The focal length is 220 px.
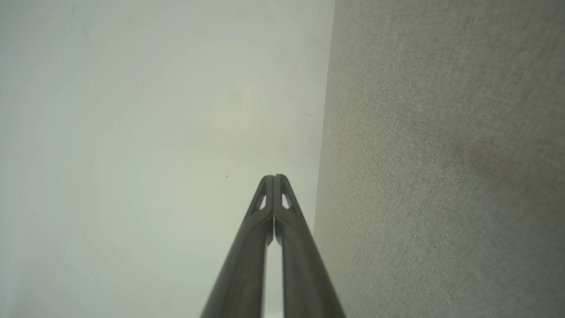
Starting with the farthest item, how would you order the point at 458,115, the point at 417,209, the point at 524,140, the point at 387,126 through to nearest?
the point at 387,126, the point at 417,209, the point at 458,115, the point at 524,140

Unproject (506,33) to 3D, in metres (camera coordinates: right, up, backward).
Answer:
(0.113, 0.072, -0.102)

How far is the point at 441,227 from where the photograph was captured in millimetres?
150

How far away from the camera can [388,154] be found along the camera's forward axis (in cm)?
20.6

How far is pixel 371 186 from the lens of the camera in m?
0.238

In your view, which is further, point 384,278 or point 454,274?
point 384,278

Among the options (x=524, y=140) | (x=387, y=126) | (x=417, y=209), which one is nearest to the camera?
(x=524, y=140)

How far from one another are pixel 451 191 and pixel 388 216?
3.01 inches

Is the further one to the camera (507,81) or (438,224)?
(438,224)

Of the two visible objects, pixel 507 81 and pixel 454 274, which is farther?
pixel 454 274

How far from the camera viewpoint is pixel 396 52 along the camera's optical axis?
0.622 feet

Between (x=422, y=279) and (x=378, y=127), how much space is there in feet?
0.466

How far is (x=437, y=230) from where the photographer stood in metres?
0.153

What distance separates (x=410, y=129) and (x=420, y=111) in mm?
17

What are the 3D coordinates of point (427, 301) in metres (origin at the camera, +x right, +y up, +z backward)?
(0.112, -0.097, -0.162)

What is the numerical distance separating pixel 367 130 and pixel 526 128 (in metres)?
0.150

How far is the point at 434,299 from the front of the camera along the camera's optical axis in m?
0.156

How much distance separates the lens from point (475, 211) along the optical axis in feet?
0.412

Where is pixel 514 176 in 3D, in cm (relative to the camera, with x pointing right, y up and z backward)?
(11.7, 0.0, -10.4)

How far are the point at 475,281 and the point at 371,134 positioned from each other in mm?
154

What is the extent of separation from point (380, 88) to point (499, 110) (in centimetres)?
12.0

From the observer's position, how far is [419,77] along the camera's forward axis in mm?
163

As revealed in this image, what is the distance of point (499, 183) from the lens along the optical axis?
0.112 metres
